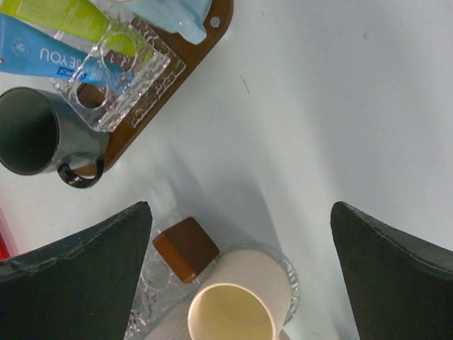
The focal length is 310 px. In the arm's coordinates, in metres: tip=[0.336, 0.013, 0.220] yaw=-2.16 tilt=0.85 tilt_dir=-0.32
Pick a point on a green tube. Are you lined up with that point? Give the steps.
Green tube: pixel (74, 17)
Where the gripper would land if it went straight down: (294, 173)
Offset right in the picture ≈ -0.174 m
Offset up in the picture ≈ 0.143 m
Picture right, in the arm's axes = (cos(yaw), sin(yaw)) = (cos(-2.16), sin(-2.16)) = (-0.556, -0.831)
Picture up, in the arm's axes = (-sin(yaw), cos(yaw)) = (0.831, -0.556)
Move = offset right × picture right + offset up × picture up = -0.174 × (-0.556, -0.831) + 0.143 × (0.831, -0.556) = (0.216, 0.065) m
Goal = tip + move = (0.336, 0.013) + (0.216, 0.065) = (0.552, 0.078) m
Length of the move = √(0.216² + 0.065²) = 0.226 m
Lined up (within 0.02 m)? 0.226 ≥ 0.02, so no
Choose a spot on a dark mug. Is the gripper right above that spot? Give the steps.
Dark mug: pixel (43, 141)
Where the gripper would land if it went straight down: (294, 173)
Offset right in the picture ≈ -0.290 m
Offset up in the picture ≈ 0.038 m
Picture right, in the arm's axes = (cos(yaw), sin(yaw)) = (cos(-2.16), sin(-2.16)) = (-0.556, -0.831)
Picture up, in the arm's axes = (-sin(yaw), cos(yaw)) = (0.831, -0.556)
Move = offset right × picture right + offset up × picture up = -0.290 × (-0.556, -0.831) + 0.038 × (0.831, -0.556) = (0.193, 0.220) m
Goal = tip + move = (0.336, 0.013) + (0.193, 0.220) = (0.529, 0.233) m
Length of the move = √(0.193² + 0.220²) = 0.293 m
Lined up (within 0.02 m)? 0.293 ≥ 0.02, so no
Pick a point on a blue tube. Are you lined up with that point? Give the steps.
Blue tube: pixel (23, 52)
Where the gripper would land if it went straight down: (294, 173)
Offset right in the picture ≈ -0.203 m
Offset up in the picture ≈ 0.108 m
Picture right, in the arm's axes = (cos(yaw), sin(yaw)) = (cos(-2.16), sin(-2.16)) = (-0.556, -0.831)
Picture up, in the arm's axes = (-sin(yaw), cos(yaw)) = (0.831, -0.556)
Move = offset right × picture right + offset up × picture up = -0.203 × (-0.556, -0.831) + 0.108 × (0.831, -0.556) = (0.203, 0.109) m
Goal = tip + move = (0.336, 0.013) + (0.203, 0.109) = (0.539, 0.122) m
Length of the move = √(0.203² + 0.109²) = 0.230 m
Lined up (within 0.02 m)? 0.230 ≥ 0.02, so no
